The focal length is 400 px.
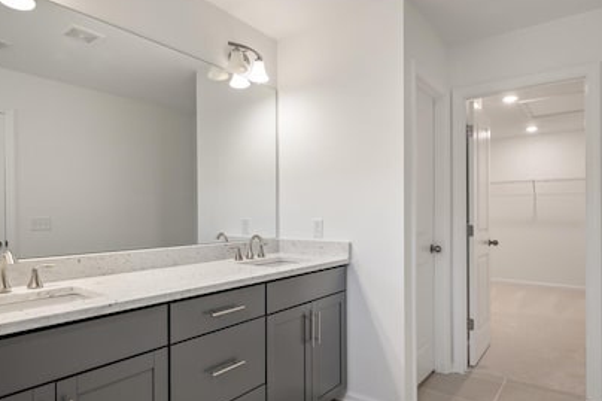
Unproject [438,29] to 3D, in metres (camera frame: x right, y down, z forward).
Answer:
(0.92, -1.14, 2.81)

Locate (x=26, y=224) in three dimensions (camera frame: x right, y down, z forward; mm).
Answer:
(-1138, 101, 1561)

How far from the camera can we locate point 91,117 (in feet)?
5.95

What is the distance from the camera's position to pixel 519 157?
6.72 m

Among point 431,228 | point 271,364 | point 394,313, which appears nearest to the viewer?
point 271,364

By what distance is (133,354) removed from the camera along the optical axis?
1243 millimetres

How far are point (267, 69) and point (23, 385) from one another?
2.32 metres

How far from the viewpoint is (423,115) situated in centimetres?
283

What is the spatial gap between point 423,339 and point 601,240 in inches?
48.3

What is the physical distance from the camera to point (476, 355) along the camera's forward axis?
3.06 metres

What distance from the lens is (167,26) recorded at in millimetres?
2140

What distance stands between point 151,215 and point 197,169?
1.40ft

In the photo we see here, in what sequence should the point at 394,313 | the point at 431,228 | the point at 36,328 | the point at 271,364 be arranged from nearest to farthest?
the point at 36,328 < the point at 271,364 < the point at 394,313 < the point at 431,228

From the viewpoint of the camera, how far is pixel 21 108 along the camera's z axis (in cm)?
158

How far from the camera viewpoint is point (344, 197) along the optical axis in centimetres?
248

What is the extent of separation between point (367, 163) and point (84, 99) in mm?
1538

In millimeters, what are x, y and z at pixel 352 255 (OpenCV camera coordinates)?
(307, 345, 2439)

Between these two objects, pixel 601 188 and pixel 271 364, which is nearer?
pixel 271 364

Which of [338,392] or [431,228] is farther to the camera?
[431,228]

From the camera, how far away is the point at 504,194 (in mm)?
6847

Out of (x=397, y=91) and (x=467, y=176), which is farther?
(x=467, y=176)

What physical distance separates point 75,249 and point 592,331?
294 cm

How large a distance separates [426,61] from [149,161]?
1.84 metres
